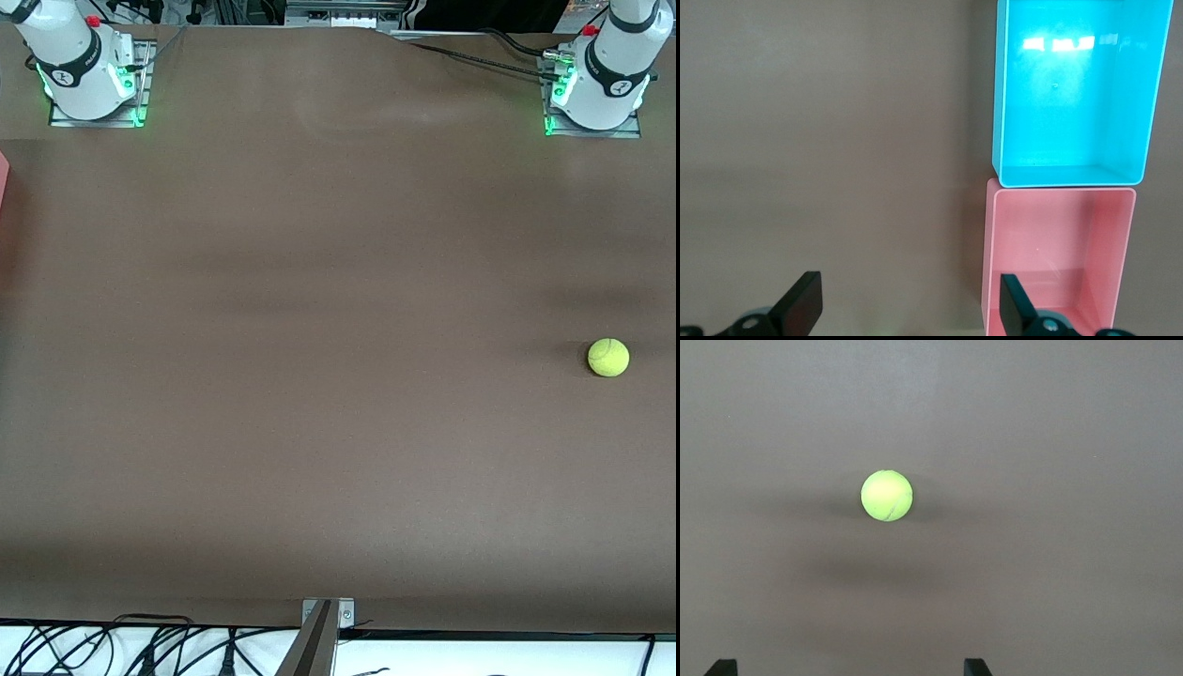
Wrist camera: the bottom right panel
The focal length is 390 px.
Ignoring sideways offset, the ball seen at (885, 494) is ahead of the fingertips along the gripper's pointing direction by 318 mm.
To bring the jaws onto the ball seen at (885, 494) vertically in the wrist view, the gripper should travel 65 mm up.
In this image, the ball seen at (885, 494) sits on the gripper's right.
